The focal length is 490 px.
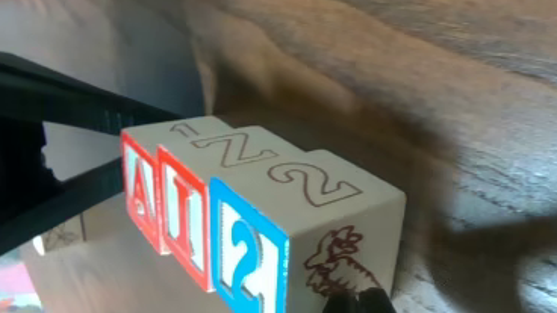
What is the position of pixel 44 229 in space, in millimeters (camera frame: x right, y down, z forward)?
(-77, 24, 178)

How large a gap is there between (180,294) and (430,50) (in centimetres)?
18.2

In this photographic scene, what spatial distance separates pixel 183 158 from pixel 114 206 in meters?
0.206

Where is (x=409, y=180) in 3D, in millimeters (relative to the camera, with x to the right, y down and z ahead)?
(27, 5, 97)

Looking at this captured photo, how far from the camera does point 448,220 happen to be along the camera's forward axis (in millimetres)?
91

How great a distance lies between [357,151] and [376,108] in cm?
1.2

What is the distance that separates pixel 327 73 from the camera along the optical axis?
0.373 feet

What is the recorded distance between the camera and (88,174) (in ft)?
0.593

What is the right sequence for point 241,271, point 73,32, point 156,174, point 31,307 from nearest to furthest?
point 241,271 → point 156,174 → point 73,32 → point 31,307

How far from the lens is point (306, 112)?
0.124 meters

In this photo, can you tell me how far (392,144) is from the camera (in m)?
0.100

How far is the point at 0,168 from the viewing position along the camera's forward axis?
177mm

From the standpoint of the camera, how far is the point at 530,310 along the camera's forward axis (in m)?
0.079

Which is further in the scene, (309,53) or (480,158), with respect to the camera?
(309,53)

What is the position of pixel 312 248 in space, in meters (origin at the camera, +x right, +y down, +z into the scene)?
(0.006, 0.016, 0.087)

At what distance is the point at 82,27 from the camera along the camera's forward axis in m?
0.287

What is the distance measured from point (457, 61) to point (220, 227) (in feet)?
0.187

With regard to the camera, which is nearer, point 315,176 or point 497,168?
point 497,168

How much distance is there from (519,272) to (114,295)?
319 millimetres

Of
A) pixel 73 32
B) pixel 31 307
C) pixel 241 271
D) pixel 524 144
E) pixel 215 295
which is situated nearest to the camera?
pixel 524 144

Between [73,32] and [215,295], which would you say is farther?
[73,32]

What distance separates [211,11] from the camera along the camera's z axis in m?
0.156

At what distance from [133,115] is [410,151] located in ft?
0.351
